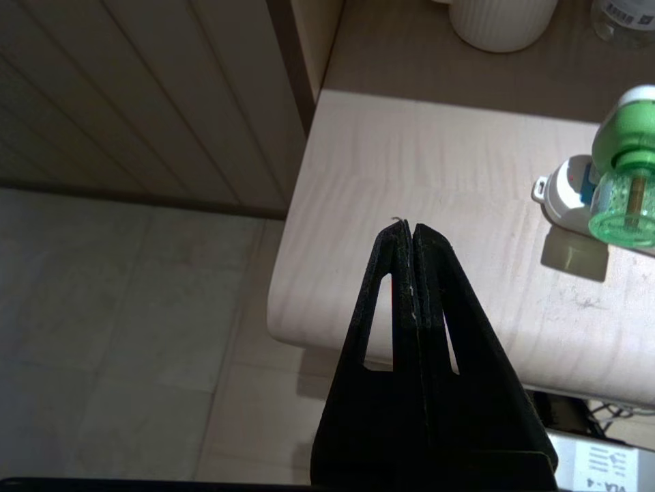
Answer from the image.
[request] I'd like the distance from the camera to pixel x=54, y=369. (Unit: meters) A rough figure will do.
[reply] 1.20
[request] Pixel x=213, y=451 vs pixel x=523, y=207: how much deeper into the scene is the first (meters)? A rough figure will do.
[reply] 0.76
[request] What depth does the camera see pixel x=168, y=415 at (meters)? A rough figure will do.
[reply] 1.12
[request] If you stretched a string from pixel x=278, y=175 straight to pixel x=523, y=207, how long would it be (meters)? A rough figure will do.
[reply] 0.71
